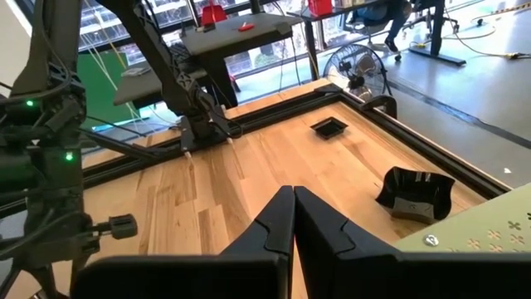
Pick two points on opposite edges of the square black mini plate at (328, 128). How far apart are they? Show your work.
True size ≈ 6.4 cm
Edges: (316, 133), (341, 122)
Size in the image = √((341 − 316)² + (133 − 122)²) = 27 px
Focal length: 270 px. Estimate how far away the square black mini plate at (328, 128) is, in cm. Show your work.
Distance from the camera = focal length × true size ÷ size in the image = 270 × 6.4 ÷ 27 = 64.0 cm
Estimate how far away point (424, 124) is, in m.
2.041
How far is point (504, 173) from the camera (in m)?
1.499
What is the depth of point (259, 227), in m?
0.070
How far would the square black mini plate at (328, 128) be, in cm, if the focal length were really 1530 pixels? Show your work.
Distance from the camera = focal length × true size ÷ size in the image = 1530 × 6.4 ÷ 27 = 362.7 cm
